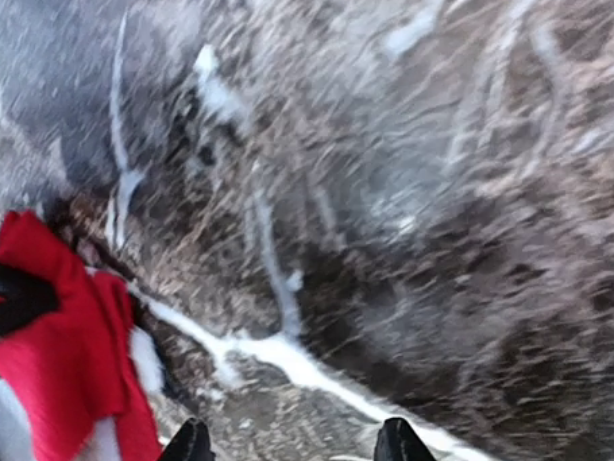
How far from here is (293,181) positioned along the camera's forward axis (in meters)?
0.098

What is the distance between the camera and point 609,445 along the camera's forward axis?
0.079 metres

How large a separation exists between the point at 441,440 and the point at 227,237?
2.86 inches

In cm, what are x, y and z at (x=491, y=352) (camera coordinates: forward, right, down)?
(8.7, 3.8, 2.5)

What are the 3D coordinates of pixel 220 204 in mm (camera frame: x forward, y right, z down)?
(111, -21, -6)

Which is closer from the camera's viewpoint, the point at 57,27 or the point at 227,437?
the point at 57,27

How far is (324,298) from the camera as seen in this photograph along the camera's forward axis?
104mm

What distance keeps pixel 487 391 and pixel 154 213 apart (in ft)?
0.317

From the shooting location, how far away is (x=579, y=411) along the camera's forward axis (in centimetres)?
8.1

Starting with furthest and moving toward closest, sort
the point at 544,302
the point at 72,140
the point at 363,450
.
the point at 72,140
the point at 363,450
the point at 544,302

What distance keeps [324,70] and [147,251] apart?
78mm

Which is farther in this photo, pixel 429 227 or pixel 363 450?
pixel 363 450

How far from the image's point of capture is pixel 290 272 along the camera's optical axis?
0.107 m

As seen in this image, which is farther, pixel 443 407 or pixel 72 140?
pixel 72 140

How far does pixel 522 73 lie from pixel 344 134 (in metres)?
0.036

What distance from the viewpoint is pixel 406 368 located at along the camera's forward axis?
0.325 feet

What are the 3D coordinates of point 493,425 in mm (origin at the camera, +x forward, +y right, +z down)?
(92, 42, 44)

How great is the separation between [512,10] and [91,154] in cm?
12.2

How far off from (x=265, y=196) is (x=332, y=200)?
0.017 meters

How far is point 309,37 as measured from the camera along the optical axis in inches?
3.35

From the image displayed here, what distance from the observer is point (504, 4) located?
6.6cm

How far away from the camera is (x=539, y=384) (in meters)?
0.084

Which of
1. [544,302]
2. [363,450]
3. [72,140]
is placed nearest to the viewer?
[544,302]
